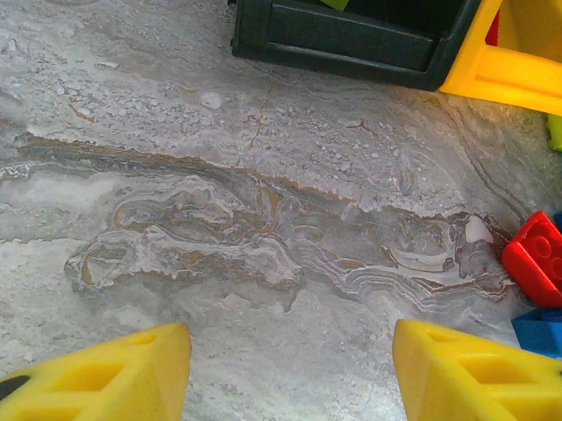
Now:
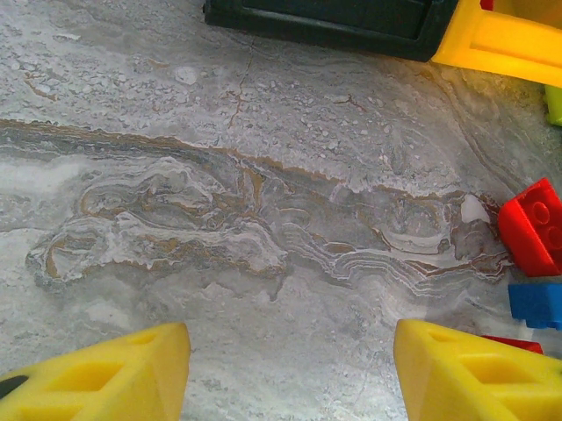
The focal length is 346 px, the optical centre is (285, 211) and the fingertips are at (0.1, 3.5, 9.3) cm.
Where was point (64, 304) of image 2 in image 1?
[97, 309]
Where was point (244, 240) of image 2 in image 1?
[261, 254]
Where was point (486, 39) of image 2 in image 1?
[491, 71]
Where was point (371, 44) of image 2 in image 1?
[382, 74]
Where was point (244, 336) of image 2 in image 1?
[259, 344]
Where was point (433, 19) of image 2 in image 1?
[441, 54]
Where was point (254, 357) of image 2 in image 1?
[268, 364]
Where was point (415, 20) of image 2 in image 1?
[424, 55]
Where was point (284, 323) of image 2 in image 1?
[296, 333]
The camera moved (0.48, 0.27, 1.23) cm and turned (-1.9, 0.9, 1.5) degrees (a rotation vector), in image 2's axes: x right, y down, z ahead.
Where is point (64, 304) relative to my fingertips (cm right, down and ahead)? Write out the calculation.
Match in image 1: (97, 309)
Lens distortion: small
Corrected for the turn = (97, 309) rotated by (1.9, -0.9, -1.5) degrees = (94, 302)
Shift in x = 94 - 64 = 30 px
Pixels from centre = 94 - 285 = -191 px
Depth = (focal length * move right - pixels from centre * move ahead) / shift = (346 * 0.48 - (-191) * 1.23) / 30 = (166.08 - (-234.93)) / 30 = 401.01 / 30 = 13.4 cm
Right of the camera: about -8.7 cm
Down from the camera: about 3.7 cm
From the fingertips = (right, down, depth) - fingertips = (-8.7, 3.7, 13.4) - (0.1, 3.5, 9.3) = (-8.8, 0.2, 4.1) cm
Between the fingers? no
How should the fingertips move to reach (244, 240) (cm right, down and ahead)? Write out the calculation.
Match in image 1: (261, 254)
Lens distortion: small
Corrected for the turn = (261, 254) rotated by (1.9, -0.9, -1.5) degrees = (257, 243)
Shift in x = 257 - 244 = 13 px
Pixels from centre = 257 - 285 = -28 px
Depth = (focal length * move right - pixels from centre * move ahead) / shift = (346 * 0.48 - (-28) * 1.23) / 13 = (166.08 - (-34.44)) / 13 = 200.52 / 13 = 15.4 cm
Right of the camera = (x - centre x) * depth / focal length = (244 - 285) * 15.4 / 346 = -1.8 cm
Down from the camera = (y - centre y) * depth / focal length = (240 - 211) * 15.4 / 346 = 1.3 cm
From the fingertips = (right, down, depth) - fingertips = (-1.8, 1.3, 15.4) - (0.1, 3.5, 9.3) = (-1.9, -2.2, 6.1) cm
Between the fingers? no
